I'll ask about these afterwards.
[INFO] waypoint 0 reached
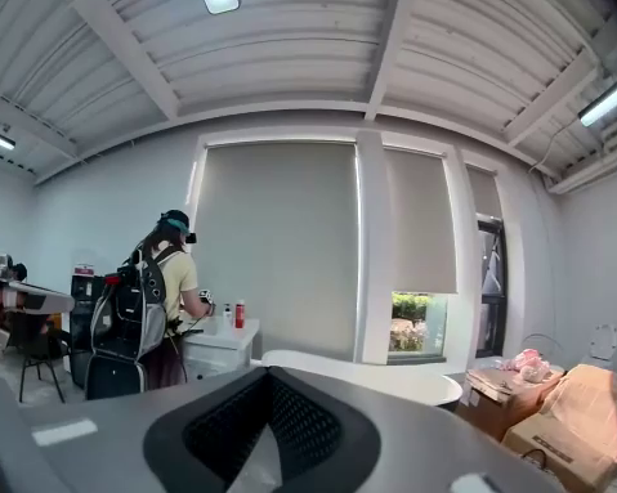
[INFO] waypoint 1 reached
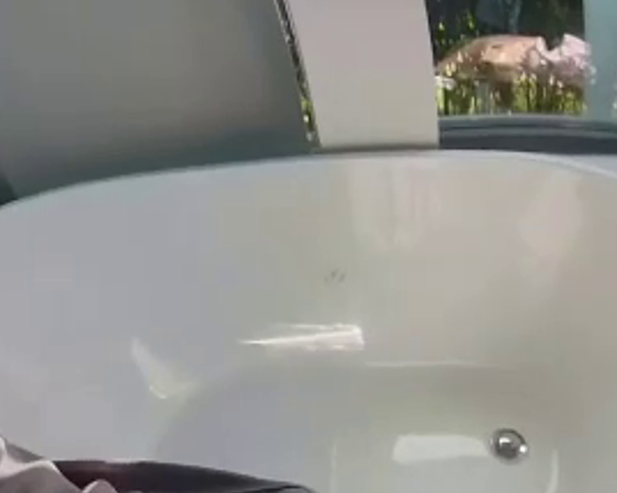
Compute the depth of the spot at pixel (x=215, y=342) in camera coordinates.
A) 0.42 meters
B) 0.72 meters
B)
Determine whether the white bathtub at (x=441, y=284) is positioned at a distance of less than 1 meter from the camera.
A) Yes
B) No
A)
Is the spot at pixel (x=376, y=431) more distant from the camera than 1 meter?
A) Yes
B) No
B)
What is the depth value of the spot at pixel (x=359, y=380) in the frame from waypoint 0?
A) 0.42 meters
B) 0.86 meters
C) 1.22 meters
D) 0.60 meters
C)
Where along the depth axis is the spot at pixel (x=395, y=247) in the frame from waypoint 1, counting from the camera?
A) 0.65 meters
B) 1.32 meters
A)
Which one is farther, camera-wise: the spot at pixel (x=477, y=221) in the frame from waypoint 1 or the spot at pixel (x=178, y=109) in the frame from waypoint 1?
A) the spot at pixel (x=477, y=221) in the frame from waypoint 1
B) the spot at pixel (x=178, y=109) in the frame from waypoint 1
B)
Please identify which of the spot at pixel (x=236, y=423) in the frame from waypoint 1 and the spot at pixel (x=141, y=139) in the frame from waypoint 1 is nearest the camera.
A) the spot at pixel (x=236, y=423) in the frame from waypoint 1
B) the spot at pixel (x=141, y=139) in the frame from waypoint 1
A)
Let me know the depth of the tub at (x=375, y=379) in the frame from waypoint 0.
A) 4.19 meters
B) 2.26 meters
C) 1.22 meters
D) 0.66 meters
C)
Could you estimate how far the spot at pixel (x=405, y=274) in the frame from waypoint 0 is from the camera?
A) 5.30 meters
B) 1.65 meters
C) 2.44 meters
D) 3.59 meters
B)
